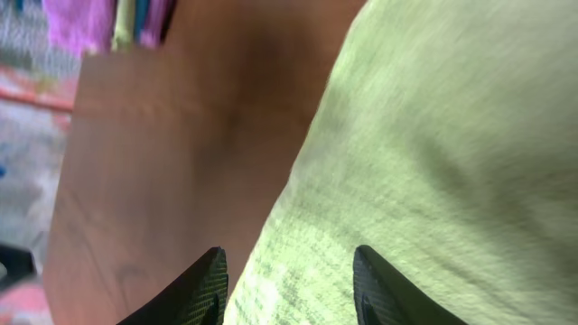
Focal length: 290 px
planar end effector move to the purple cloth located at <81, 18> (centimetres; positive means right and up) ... (-25.3, 8.3)
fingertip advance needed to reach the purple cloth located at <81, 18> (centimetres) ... 32.1
